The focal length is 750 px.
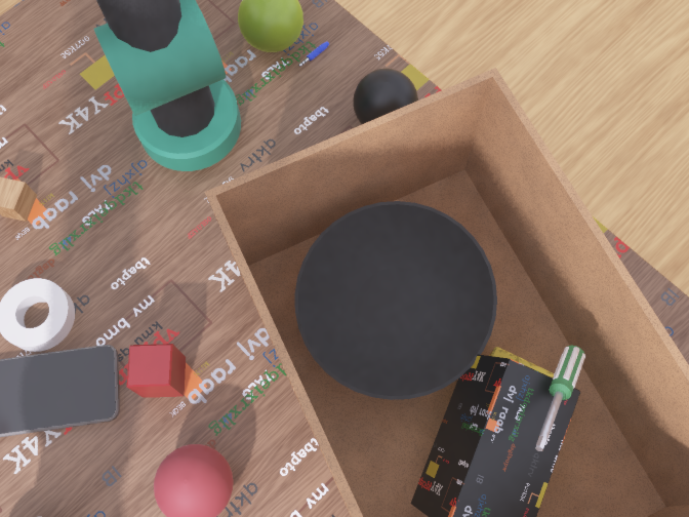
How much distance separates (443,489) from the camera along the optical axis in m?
0.582

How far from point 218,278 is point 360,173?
7.18 inches

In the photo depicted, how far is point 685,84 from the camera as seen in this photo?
1.560 m

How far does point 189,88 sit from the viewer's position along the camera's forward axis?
671mm

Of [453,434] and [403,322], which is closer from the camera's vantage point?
[453,434]

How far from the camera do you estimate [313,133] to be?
79.2 centimetres

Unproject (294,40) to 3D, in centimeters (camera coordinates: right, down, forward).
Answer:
(-5.4, -23.5, 80.5)

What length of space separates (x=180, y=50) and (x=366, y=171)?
0.627ft

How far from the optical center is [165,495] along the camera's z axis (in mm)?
610

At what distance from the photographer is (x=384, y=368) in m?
0.671

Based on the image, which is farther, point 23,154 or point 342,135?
point 23,154

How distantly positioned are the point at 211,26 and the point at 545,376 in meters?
0.536

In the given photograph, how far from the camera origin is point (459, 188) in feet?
2.509

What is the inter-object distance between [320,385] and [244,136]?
0.911 feet

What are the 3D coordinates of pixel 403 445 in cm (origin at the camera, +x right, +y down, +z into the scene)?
(5.3, 17.0, 67.7)

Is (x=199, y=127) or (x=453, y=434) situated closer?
(x=453, y=434)

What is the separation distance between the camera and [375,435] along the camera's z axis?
68.0 cm
